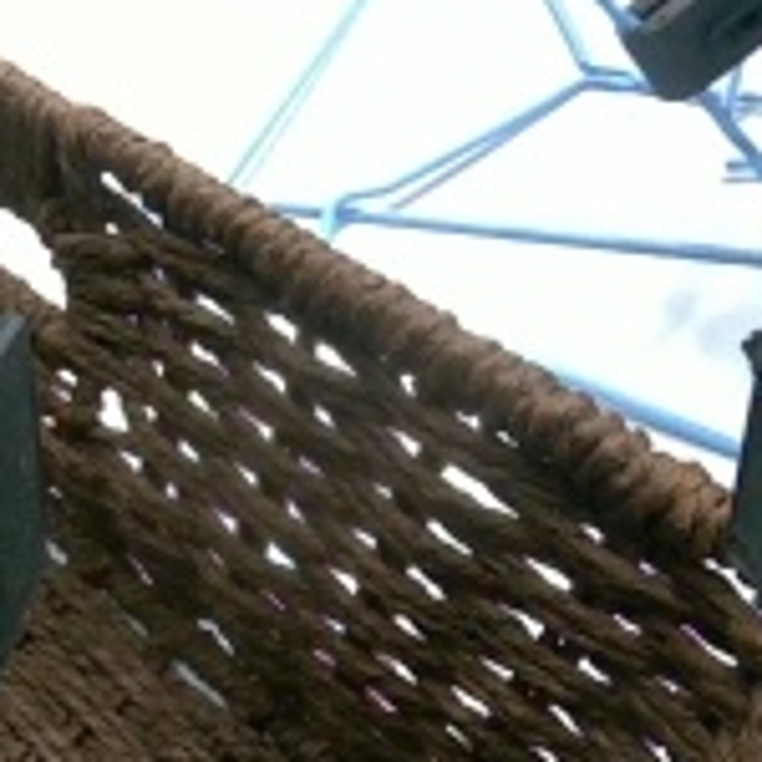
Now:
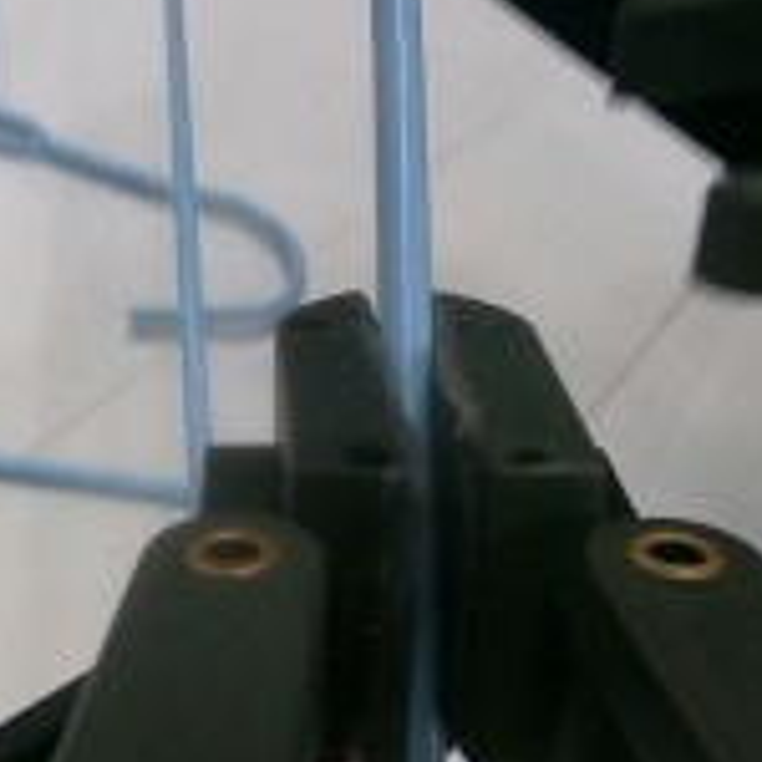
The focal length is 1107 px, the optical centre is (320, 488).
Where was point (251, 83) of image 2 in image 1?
out of view
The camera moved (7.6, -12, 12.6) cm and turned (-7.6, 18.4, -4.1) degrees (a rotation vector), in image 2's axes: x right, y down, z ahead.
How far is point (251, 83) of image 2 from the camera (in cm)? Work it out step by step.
In image 1: out of view, so can't triangulate
Estimated depth: about 36.0 cm
